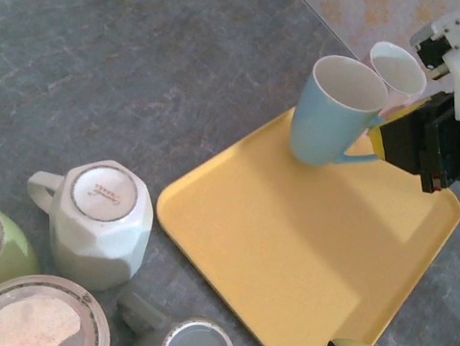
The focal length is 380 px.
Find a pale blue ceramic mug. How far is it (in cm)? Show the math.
Location: (324, 100)
Edge pixels: (331, 162), (348, 58)
Span in the image = sqrt((348 - 331)**2 + (162 - 58)**2) = 105 px
True span ~ 11.1 cm
Distance = focal length * true span / span in the image = 380 * 11.1 / 105 = 40.2 cm
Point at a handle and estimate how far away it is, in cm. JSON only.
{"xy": [40, 182], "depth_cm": 31.0}
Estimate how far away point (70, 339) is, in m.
0.22
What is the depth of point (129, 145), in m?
0.42
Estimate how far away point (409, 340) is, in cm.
43.4
